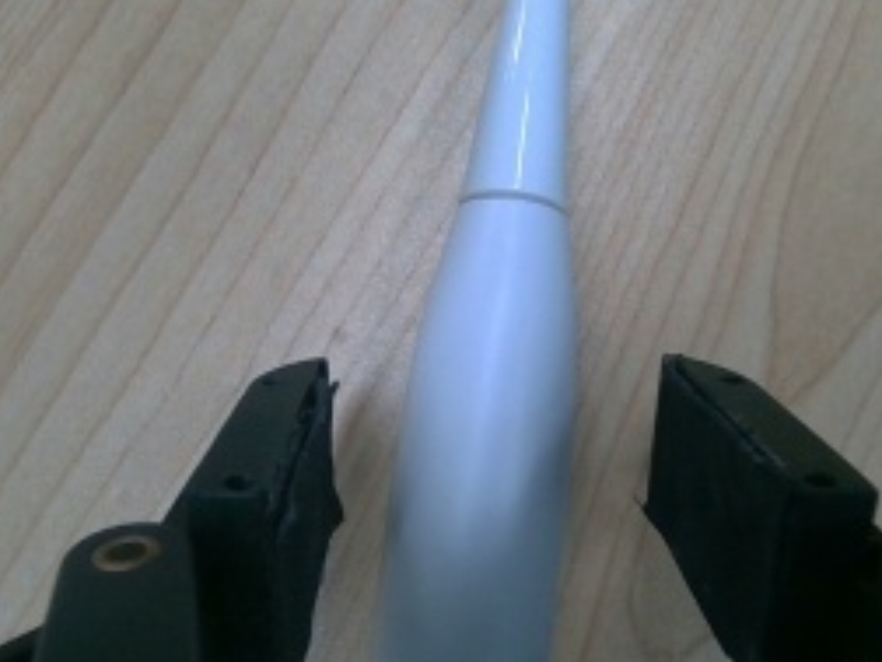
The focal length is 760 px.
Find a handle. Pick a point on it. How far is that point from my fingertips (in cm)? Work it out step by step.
Where the fingertips would meet: pixel (481, 425), depth ~ 11.4 cm
Handle: pixel (481, 464), depth ~ 10.3 cm
Forward = object depth - fingertip depth = 10.3 - 11.4 = -1.1 cm
Right of the fingertips ~ -0.1 cm
Down from the fingertips ~ 0.5 cm
Distance = sqrt(forward**2 + right**2 + down**2) = sqrt((-1.1)**2 + (-0.1)**2 + 0.5**2) = 1.2 cm
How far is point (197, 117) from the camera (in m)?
0.131
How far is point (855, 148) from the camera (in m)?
0.121
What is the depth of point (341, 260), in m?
0.126
